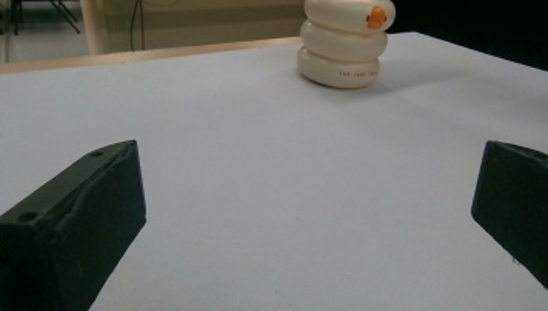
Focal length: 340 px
### Does the surface at (51,8) lie farther from the camera than the surface at (284,34)? (Y/N)
Y

### How far does the camera sit from the surface at (516,43)?
73.2 cm

### distance the surface at (51,8) and the surface at (516,43)
402.9 cm

### If I drew a straight line from the surface at (444,162) to the surface at (359,54), how long would it be?
15.2 cm

### Compute the depth of the surface at (444,162) in camera coordinates.
28.2 cm

### From where this photo was taken, how far away is the surface at (88,253)?
6.8 cm

### How far back from the lens is the surface at (77,120)?
28.2 cm

